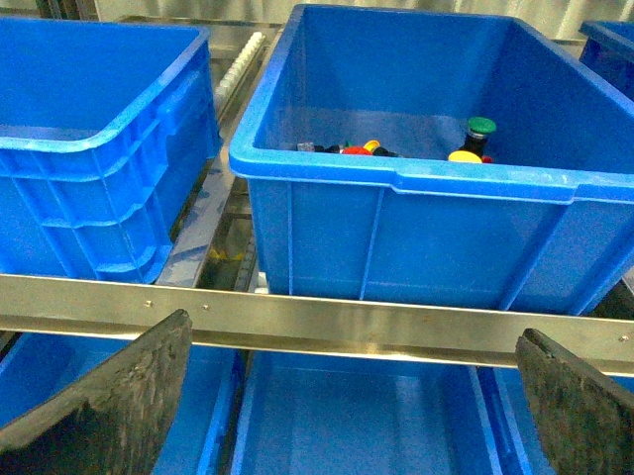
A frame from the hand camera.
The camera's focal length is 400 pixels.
Work out how far the button crate seen at x=396, y=173 is from the camera's viewpoint. I need it in inches. around 10.6 inches
is the button crate seen at x=396, y=173 left of the jaws
Answer yes or no. no
What is the fingertip distance to the steel rail seen at x=327, y=321, in inches? around 10.0 inches
